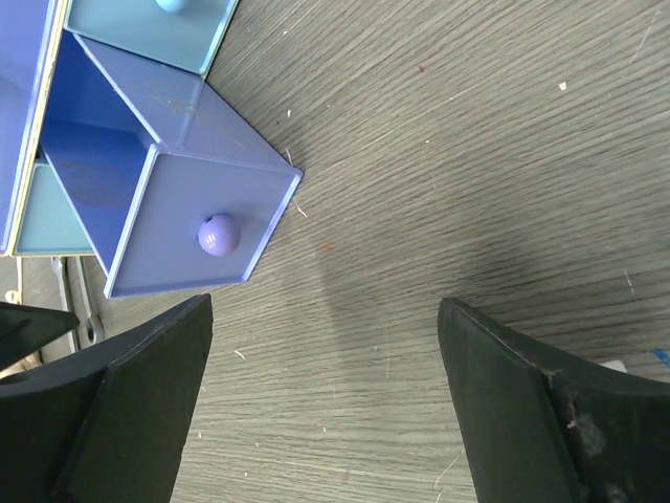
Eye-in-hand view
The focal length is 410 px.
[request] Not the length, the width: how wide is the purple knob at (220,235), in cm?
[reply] 1.8 cm
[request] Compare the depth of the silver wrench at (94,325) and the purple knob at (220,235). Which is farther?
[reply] The silver wrench
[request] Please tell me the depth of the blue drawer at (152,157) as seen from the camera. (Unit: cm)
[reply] 14.5 cm
